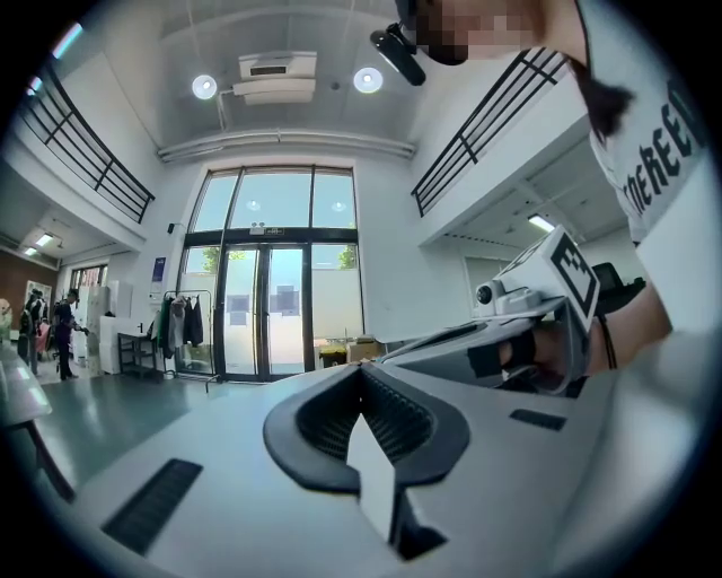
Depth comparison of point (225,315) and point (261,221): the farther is point (261,221).
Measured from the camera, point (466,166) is 6.6 feet away.
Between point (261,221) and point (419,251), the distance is 10.1 feet.
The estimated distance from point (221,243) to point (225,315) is 4.3 feet.
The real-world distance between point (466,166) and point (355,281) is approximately 8.5 feet.
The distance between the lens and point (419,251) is 10.3 feet.
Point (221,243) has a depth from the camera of 8.4 feet.
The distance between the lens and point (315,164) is 10.8 feet.
